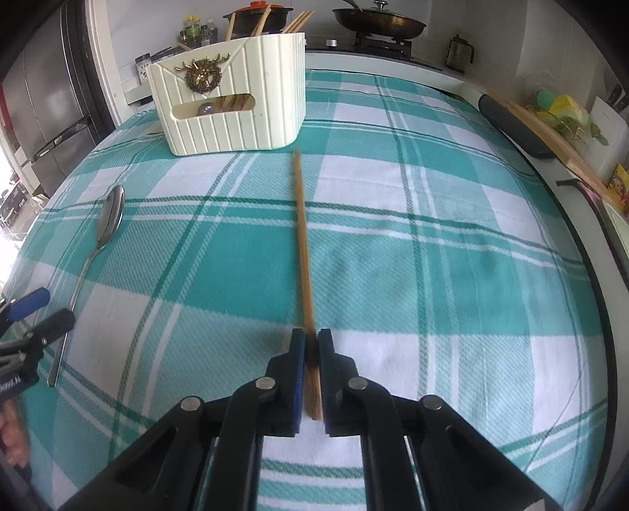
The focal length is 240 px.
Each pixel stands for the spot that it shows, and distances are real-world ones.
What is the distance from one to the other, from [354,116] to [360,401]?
339 mm

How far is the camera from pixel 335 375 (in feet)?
0.277

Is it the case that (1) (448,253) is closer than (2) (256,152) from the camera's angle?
Yes

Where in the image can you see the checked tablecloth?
[432, 275]

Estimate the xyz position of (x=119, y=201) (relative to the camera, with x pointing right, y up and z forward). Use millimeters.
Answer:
(-183, 68, 171)

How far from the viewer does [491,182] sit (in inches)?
8.37

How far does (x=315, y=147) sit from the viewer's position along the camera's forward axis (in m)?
0.231

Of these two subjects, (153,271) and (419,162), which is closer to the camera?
(153,271)

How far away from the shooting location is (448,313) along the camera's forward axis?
13.3 centimetres

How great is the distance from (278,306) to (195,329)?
0.052 m

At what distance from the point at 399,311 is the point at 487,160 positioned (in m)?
0.284

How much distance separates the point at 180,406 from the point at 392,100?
490 millimetres

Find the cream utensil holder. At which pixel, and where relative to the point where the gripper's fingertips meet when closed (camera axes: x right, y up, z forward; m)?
(232, 98), offset (-0.075, 0.202, 0.050)

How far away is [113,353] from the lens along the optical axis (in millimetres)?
115

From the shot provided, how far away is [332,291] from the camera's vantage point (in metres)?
0.143

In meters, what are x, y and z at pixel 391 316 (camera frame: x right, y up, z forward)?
(0.047, -0.026, 0.133)

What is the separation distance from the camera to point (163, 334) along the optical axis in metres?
0.125

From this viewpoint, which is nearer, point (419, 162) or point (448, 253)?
point (448, 253)

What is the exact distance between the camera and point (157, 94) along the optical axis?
162 mm
